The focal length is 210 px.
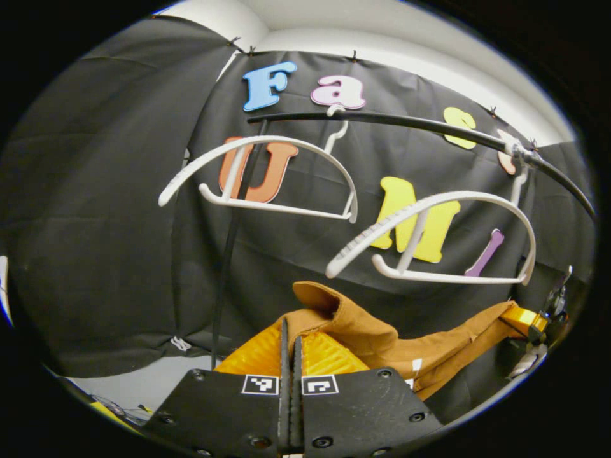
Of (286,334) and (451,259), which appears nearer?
(286,334)

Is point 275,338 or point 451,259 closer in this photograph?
point 275,338

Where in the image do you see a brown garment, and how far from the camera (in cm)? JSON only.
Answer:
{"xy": [388, 347], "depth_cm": 13.6}

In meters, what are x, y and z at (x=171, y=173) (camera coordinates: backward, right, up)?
(-0.653, -0.520, 0.252)

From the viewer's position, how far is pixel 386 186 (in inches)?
24.90

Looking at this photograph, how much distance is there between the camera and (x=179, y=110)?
55.3 centimetres

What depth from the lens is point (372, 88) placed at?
60.5 centimetres

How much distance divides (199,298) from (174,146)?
777 mm

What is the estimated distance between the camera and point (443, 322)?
0.65 m

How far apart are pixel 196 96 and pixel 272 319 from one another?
1121 mm

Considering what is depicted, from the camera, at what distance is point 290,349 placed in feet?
0.31

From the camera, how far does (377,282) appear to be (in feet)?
2.19

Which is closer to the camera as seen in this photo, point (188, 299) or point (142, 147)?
point (142, 147)

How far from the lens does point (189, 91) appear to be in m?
0.54

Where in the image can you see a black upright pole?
(226, 266)

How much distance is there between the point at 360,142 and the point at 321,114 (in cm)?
46.4

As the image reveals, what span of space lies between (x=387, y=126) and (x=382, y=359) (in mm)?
772

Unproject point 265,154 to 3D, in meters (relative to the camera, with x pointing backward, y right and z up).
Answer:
(-0.693, -0.142, 0.309)

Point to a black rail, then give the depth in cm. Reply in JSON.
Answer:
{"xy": [428, 127], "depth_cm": 17.1}

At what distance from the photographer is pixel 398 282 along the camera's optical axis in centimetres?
65.2
